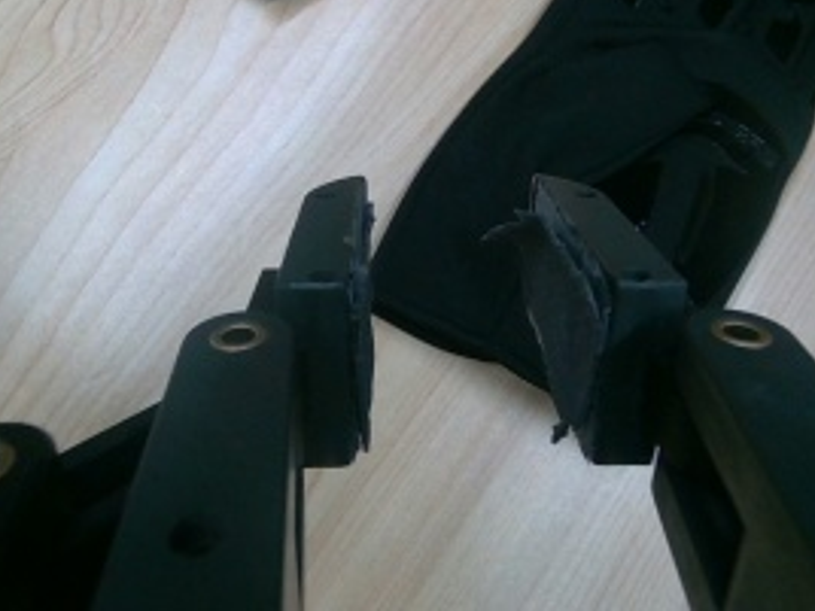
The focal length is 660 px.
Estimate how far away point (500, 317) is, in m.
0.186
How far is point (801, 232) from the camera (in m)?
0.218
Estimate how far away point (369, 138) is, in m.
0.218
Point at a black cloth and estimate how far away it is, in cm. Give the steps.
Position in the image: (649, 101)
Edges: (508, 60), (769, 211)
Size in pixels = √((769 - 508)² + (211 - 60)²) = 302 px
True size ≈ 9.6 cm
Distance from the camera = focal length · true size / size in pixels = 660 · 9.6 / 302 = 21.0 cm
